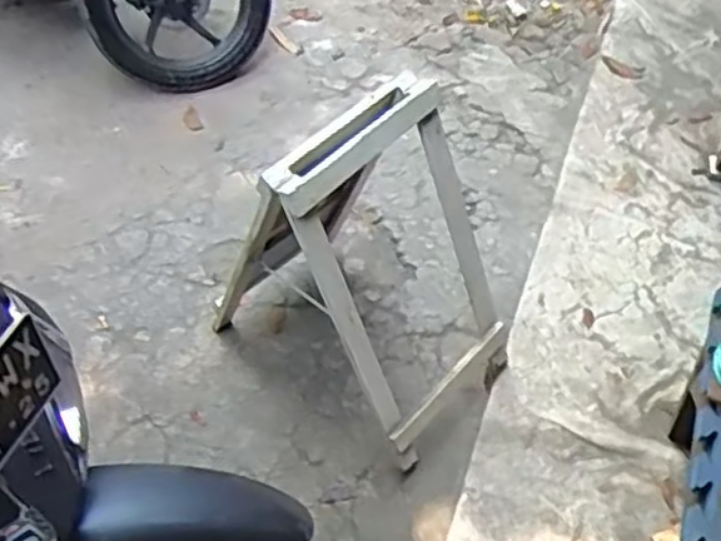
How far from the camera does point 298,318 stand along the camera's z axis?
1.726 m

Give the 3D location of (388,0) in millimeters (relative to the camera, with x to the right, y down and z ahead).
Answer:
(82, -784, 2372)

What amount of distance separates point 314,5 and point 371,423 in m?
1.327

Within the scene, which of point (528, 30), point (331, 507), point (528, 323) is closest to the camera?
point (331, 507)

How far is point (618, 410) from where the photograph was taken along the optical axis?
5.160ft

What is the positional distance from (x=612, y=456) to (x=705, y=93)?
1084 mm

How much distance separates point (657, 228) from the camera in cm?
183.6

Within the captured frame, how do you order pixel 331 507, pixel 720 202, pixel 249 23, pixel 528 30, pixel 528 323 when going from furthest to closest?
pixel 528 30 → pixel 249 23 → pixel 720 202 → pixel 528 323 → pixel 331 507

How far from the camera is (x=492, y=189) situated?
6.265 ft

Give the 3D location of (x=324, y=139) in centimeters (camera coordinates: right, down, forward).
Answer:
(-5.2, -19.3, 120.3)

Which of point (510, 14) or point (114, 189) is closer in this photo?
point (114, 189)

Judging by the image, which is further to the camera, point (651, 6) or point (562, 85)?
point (651, 6)

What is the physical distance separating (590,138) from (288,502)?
1356 mm

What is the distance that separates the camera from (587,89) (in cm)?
207.4

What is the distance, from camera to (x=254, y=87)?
6.944 ft

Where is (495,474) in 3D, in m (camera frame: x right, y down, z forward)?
(0.247, 0.373, 1.494)

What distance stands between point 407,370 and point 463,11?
3.845 ft

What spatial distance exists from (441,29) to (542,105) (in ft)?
1.371

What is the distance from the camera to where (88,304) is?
170.3 cm

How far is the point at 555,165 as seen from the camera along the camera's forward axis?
1957 millimetres

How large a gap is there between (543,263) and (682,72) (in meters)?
0.792

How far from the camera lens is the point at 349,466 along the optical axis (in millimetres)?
1497

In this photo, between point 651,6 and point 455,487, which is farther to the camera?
point 651,6
